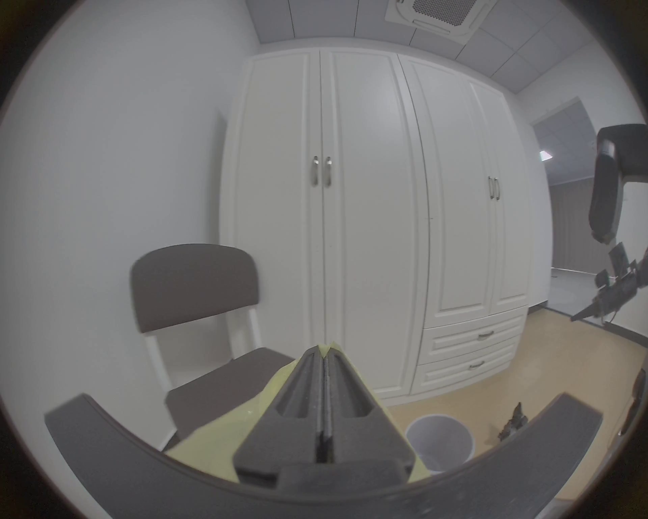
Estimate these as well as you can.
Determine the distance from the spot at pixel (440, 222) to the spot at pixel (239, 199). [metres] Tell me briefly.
I'd say 0.758 m.
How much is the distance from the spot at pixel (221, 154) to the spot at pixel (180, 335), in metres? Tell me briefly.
That's roughly 0.780 m.
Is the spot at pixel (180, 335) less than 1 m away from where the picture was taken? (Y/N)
Y
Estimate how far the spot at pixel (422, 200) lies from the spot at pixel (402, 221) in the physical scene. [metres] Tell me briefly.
~0.121 m
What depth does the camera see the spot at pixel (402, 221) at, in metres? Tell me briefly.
That's 0.587 m.
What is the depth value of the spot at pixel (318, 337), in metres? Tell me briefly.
It's about 0.627 m away.
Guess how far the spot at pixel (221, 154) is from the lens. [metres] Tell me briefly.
The camera is 0.609 m from the spot at pixel (221, 154).
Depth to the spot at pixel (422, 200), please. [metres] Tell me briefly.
Somewhere near 0.578 m.
